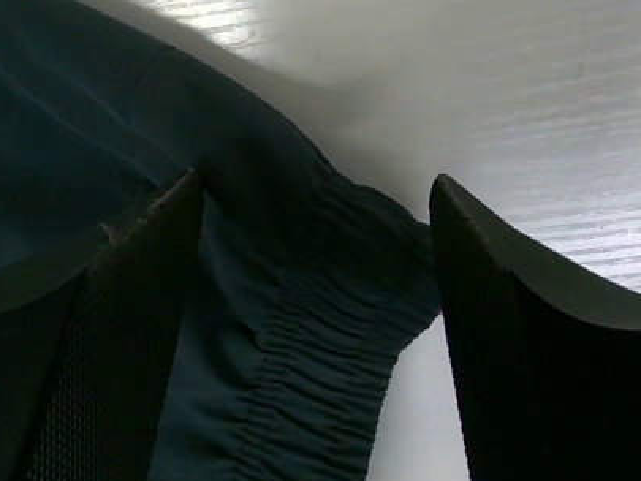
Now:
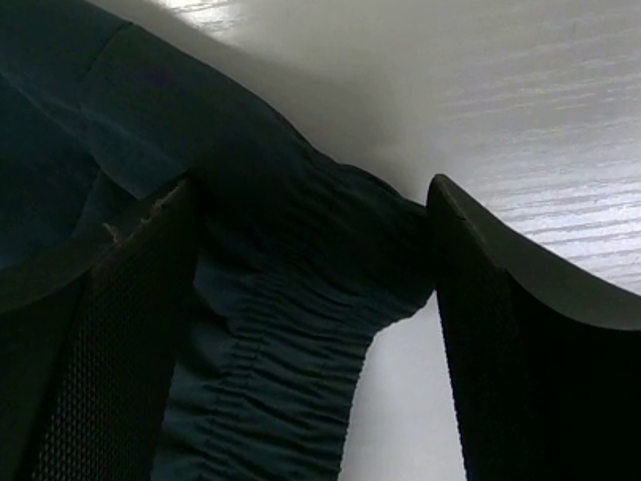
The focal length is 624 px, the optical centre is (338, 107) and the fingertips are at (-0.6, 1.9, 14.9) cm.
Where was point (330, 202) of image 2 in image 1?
[344, 214]
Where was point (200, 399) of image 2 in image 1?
[233, 408]
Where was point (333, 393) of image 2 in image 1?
[359, 408]
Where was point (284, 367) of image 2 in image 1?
[311, 382]
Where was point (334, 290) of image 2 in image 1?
[353, 303]
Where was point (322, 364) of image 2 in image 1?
[348, 380]
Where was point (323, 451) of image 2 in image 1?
[349, 465]
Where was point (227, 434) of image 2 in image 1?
[258, 442]
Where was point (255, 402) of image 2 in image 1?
[284, 414]
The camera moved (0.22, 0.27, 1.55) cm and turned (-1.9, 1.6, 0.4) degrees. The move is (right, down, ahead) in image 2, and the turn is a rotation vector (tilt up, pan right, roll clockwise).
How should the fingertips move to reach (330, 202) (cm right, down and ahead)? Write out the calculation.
Same point in image 1: (344, 214)
Lens distortion: small
With the camera's turn undone = (344, 214) rotated by (1.9, -1.6, -0.4) degrees = (327, 193)
Parallax in y = 193 - 202 = -9 px, too small to triangulate
Depth ≈ 16.1 cm
Right of the camera = (x - centre x) · depth / focal length = (330 - 338) · 16.1 / 624 = -0.2 cm
Down from the camera = (y - centre y) · depth / focal length = (202 - 107) · 16.1 / 624 = 2.5 cm
Offset = (right, down, depth) - fingertips = (-0.2, 2.5, 16.1) - (-0.6, 1.9, 14.9) = (0.4, 0.6, 1.2) cm
Would closing now pinch that exact spot? maybe
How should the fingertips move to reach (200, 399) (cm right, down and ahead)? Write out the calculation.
Same point in image 1: (233, 408)
Lens distortion: small
With the camera's turn undone = (233, 408) rotated by (1.9, -1.6, -0.4) degrees = (219, 385)
Parallax in x = 219 - 200 = 19 px
Pixels from centre = 219 - 338 = -119 px
Depth = (focal length · move right - pixels from centre · move ahead) / parallax = (624 · 0.22 - (-119) · 1.55) / 19 = (137.28 - (-184.45)) / 19 = 321.73 / 19 = 16.9 cm
Right of the camera = (x - centre x) · depth / focal length = (200 - 338) · 16.9 / 624 = -3.7 cm
Down from the camera = (y - centre y) · depth / focal length = (399 - 107) · 16.9 / 624 = 7.9 cm
Offset = (right, down, depth) - fingertips = (-3.7, 7.9, 16.9) - (-0.6, 1.9, 14.9) = (-3.1, 6.0, 2.0) cm
Would closing now pinch that exact spot? no
